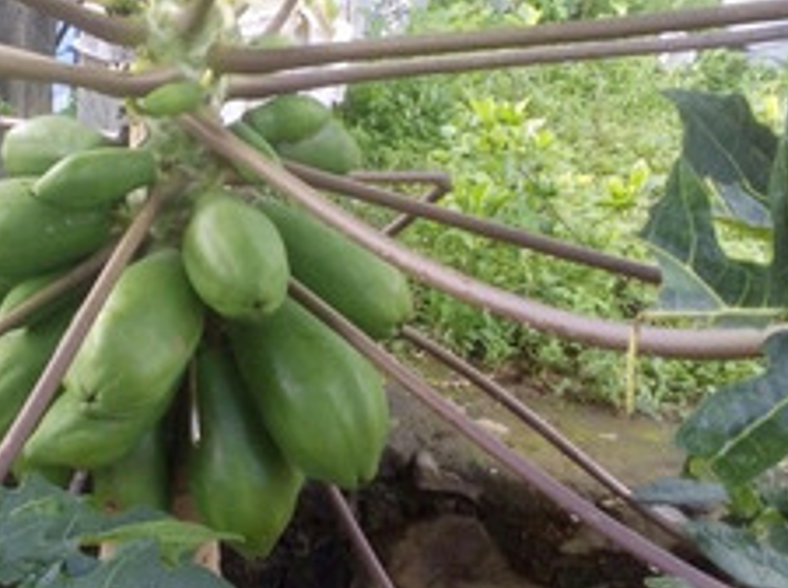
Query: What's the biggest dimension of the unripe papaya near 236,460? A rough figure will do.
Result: 17 cm.
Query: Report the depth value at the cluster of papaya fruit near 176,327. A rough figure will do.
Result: 140 cm.
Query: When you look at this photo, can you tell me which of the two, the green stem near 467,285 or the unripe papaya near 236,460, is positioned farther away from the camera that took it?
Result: The unripe papaya.
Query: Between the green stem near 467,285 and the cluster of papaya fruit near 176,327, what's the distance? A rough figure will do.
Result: 27 cm.
